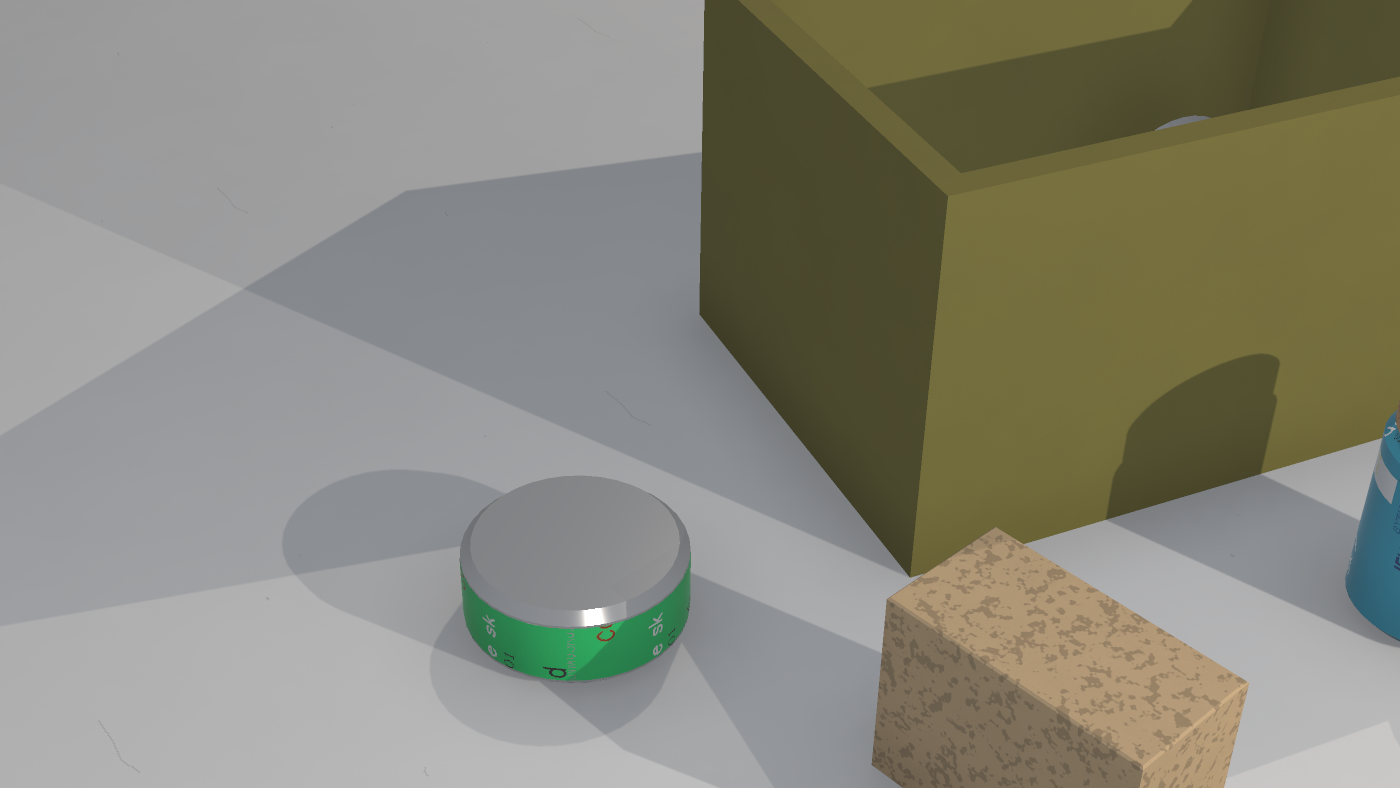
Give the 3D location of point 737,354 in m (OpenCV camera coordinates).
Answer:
(0.017, -0.018, 0.890)

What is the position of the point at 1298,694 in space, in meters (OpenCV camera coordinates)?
(0.217, 0.109, 0.727)

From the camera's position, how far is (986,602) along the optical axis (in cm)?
64.8

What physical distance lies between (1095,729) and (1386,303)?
11.44 inches

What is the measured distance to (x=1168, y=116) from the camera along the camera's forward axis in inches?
37.84

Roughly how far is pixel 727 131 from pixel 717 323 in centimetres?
10.0

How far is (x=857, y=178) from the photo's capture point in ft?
2.419

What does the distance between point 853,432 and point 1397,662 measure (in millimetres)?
220

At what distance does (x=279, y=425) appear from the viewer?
0.850m

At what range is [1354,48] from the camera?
901 mm

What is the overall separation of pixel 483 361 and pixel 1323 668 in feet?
1.238

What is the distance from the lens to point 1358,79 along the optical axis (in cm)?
90.3

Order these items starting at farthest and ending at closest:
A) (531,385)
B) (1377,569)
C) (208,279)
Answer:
(208,279), (531,385), (1377,569)

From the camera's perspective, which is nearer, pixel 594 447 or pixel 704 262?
pixel 594 447

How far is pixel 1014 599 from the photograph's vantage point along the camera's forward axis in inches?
25.56

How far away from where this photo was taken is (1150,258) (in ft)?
2.408

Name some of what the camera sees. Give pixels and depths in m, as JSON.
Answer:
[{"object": "can", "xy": [575, 579], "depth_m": 0.719}]

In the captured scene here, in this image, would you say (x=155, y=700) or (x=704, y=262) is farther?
(x=704, y=262)
